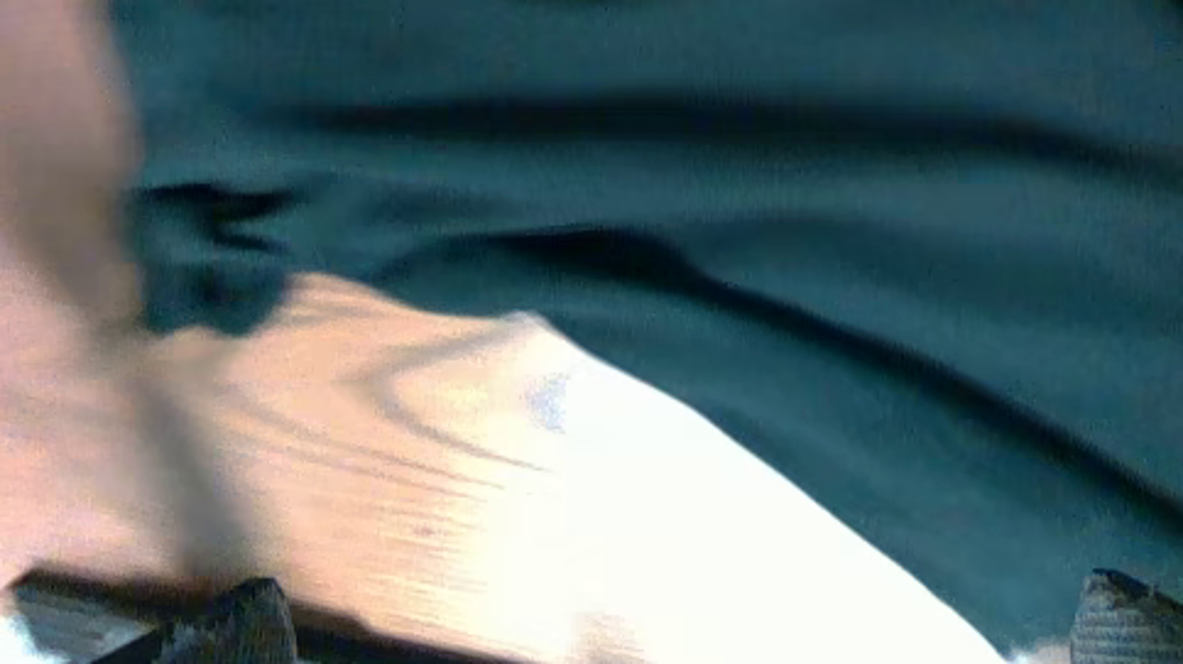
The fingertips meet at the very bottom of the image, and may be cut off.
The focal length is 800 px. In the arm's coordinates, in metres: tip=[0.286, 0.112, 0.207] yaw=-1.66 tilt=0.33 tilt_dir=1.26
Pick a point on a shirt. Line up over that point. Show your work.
Shirt: pixel (831, 202)
Going straight down, the gripper lands at: (871, 244)
Gap right in the image ≈ -0.015 m
Gap up in the image ≈ 0.015 m
Image right, in the arm's axes = (cos(yaw), sin(yaw)) = (cos(-1.66), sin(-1.66)) = (-0.089, -0.996)
Image up, in the arm's axes = (-sin(yaw), cos(yaw)) = (0.996, -0.089)
Move = gap right · image right + gap up · image up = -0.015 · (-0.089, -0.996) + 0.015 · (0.996, -0.089) = (0.016, 0.014) m
Goal = tip + move = (0.286, 0.112) + (0.016, 0.014) = (0.302, 0.126) m
Length of the move = √(0.016² + 0.014²) = 0.021 m
Lined up already (within 0.02 m)? 0.021 ≥ 0.02, so no
